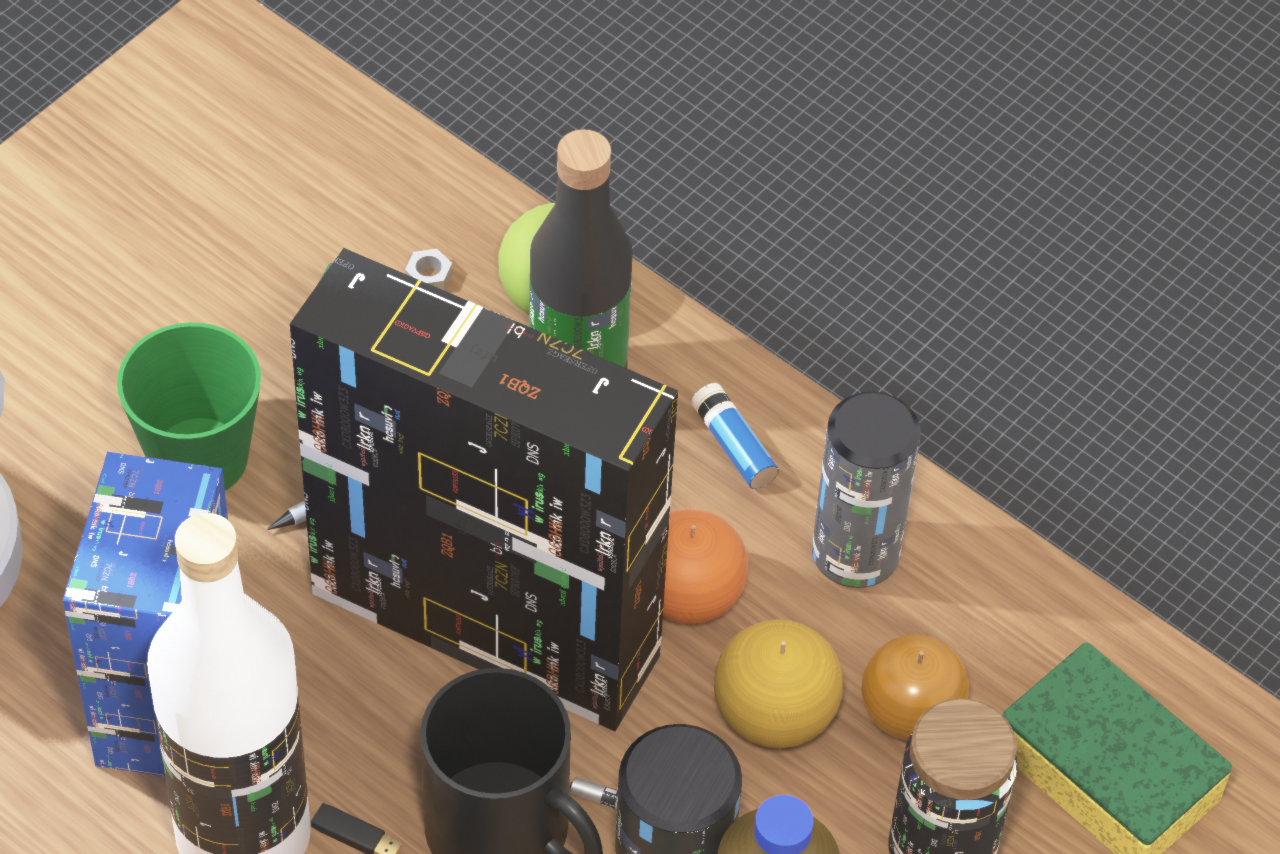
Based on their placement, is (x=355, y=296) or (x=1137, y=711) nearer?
(x=355, y=296)

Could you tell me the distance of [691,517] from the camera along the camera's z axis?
203.4cm

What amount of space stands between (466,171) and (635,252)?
2.744ft

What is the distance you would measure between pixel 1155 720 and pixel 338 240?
0.61 metres

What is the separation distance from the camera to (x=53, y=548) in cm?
208.0

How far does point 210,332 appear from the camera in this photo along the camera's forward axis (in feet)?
6.82

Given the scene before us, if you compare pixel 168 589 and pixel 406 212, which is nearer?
pixel 168 589

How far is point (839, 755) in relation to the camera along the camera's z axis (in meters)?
2.02

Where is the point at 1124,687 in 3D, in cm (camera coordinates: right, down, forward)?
(27.7, 14.9, 200.2)

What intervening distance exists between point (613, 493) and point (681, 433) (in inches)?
12.68

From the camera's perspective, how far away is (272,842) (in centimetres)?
192.0

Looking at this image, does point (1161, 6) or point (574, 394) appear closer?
point (574, 394)

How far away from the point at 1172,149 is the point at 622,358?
1.19m

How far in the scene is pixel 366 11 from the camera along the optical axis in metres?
3.24

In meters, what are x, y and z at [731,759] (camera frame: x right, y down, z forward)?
(0.049, 0.178, 1.872)

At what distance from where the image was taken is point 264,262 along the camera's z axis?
2.21 m

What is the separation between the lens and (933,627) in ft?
6.78
